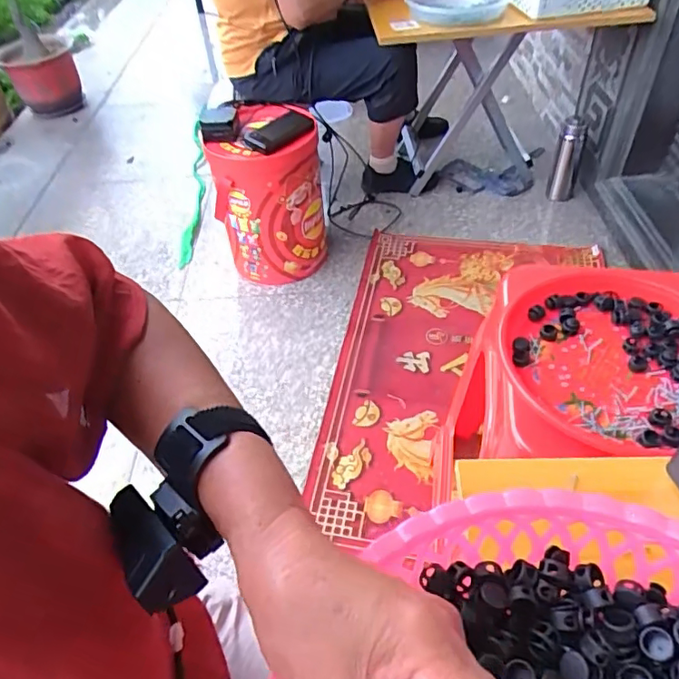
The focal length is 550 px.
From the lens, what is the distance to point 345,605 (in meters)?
0.21

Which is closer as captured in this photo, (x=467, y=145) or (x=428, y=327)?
(x=428, y=327)

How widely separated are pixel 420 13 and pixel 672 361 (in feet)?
3.10

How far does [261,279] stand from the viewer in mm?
1372

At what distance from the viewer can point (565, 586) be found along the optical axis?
32.7 cm

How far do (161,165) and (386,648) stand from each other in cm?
181.3

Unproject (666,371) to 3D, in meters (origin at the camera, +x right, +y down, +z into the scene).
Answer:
(0.323, 0.032, 0.545)

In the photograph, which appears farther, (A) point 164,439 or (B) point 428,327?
(B) point 428,327

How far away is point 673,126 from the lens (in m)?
1.40

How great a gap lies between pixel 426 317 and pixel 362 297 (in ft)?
0.57

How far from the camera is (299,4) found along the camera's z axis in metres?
1.10

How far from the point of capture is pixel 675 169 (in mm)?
1420

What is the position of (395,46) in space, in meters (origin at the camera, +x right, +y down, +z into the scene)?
(0.119, -0.624, 1.176)

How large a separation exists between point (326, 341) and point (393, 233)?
16.17 inches

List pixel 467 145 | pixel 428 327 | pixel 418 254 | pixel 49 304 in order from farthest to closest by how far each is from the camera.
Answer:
pixel 467 145 → pixel 418 254 → pixel 428 327 → pixel 49 304

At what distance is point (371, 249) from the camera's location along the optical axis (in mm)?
1467

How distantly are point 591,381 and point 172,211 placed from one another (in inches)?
53.88

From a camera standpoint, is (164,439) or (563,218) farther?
(563,218)

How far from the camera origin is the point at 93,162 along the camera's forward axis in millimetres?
1891

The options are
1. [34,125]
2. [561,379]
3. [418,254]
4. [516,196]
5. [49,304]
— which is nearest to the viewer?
[49,304]

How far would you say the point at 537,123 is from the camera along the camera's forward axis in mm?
1892

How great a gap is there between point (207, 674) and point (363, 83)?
1286mm

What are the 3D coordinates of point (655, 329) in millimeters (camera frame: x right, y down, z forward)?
(332, -11, 578)
